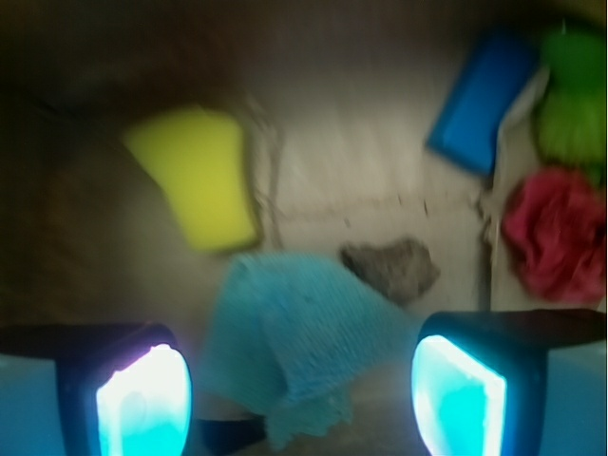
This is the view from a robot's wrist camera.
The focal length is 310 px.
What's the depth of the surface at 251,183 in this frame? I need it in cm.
about 14.5 centimetres

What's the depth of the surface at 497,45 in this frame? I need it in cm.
about 13.5 centimetres

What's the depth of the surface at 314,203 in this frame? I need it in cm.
about 15.5 centimetres

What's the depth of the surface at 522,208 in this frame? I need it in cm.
about 13.8 centimetres

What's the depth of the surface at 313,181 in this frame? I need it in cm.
about 15.5 centimetres

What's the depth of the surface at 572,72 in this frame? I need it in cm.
about 11.5 centimetres

